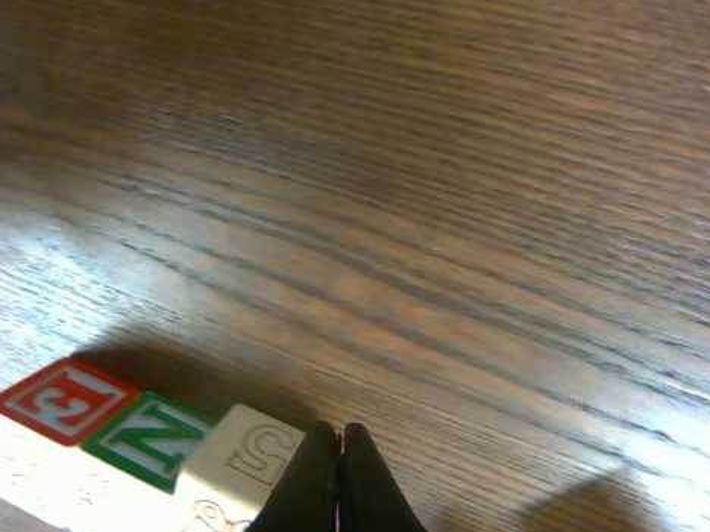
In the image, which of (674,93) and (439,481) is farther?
(439,481)

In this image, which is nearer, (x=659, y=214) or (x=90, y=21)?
(x=659, y=214)

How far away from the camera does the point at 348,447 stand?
3.13 inches

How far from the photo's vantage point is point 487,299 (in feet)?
0.372

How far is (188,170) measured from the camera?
12.4 centimetres

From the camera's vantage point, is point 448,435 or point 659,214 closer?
point 659,214

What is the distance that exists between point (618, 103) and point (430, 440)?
0.289ft

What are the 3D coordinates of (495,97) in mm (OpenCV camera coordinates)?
(28, -34, 101)

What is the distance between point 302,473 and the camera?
7.1cm

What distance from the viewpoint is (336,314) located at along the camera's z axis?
0.124 meters

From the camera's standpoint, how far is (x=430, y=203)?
0.363 ft

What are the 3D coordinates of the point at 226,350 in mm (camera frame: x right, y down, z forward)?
(-36, 24, 136)

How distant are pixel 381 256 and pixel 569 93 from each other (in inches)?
2.03

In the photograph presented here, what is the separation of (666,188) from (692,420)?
5.2 centimetres

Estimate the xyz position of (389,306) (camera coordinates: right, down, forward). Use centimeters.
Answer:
(0.8, 1.0, 12.0)

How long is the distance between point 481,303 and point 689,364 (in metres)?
0.044

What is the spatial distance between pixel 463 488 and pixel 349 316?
0.179 feet

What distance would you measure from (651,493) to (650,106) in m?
0.087

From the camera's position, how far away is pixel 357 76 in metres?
0.107

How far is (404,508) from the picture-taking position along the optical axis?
0.063 m

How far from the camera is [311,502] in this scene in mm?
63
